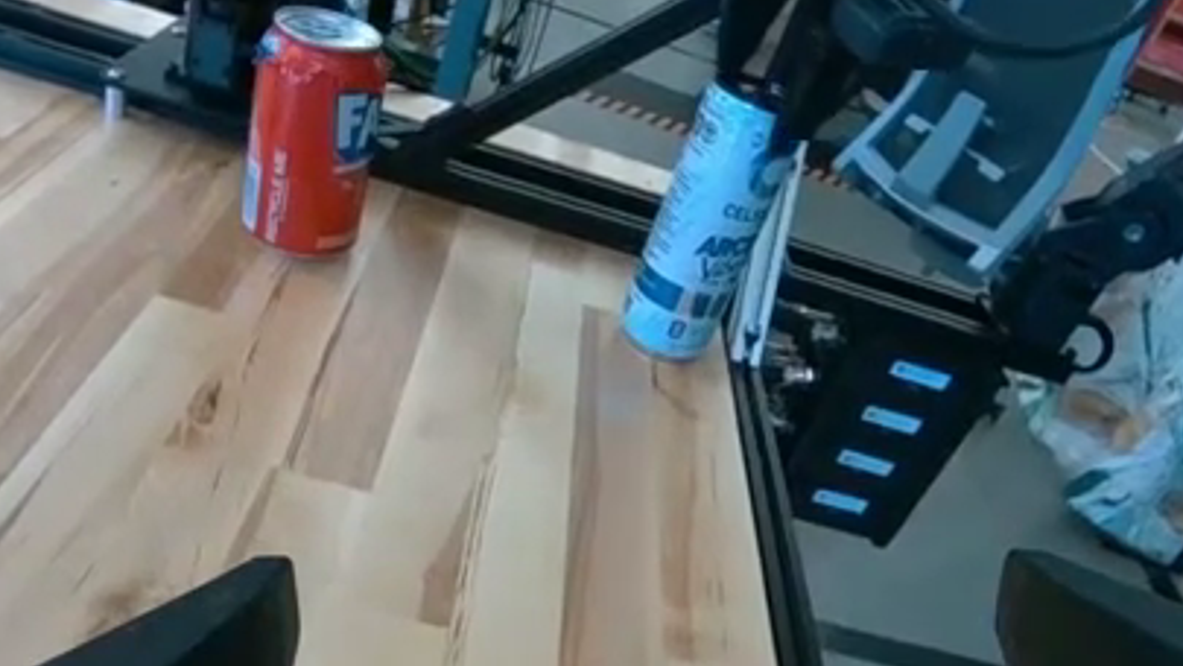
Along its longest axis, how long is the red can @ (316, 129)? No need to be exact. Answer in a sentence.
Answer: The object referred to as the red can @ (316, 129) is roughly 13 centimetres long.
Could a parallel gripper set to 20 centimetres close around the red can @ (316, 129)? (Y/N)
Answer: Y
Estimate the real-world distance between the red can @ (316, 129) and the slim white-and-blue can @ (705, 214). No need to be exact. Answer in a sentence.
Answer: Taking depth into account, the red can @ (316, 129) and the slim white-and-blue can @ (705, 214) are 21 centimetres apart.
